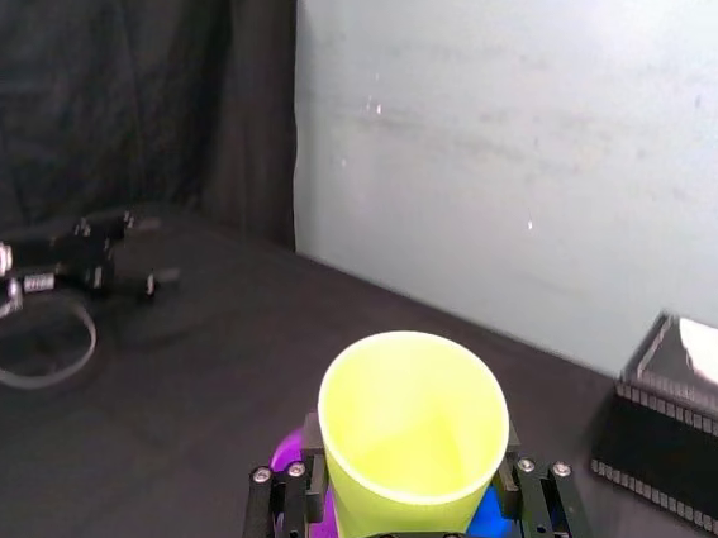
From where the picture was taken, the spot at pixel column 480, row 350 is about 20.9 inches away.
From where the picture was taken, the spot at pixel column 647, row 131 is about 24.7 inches away.
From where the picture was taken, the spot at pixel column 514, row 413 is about 17.3 inches away.
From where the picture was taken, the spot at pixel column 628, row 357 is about 28.7 inches away.
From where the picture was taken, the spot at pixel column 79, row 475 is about 14.4 inches away.
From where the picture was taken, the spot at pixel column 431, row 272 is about 36.6 inches away.
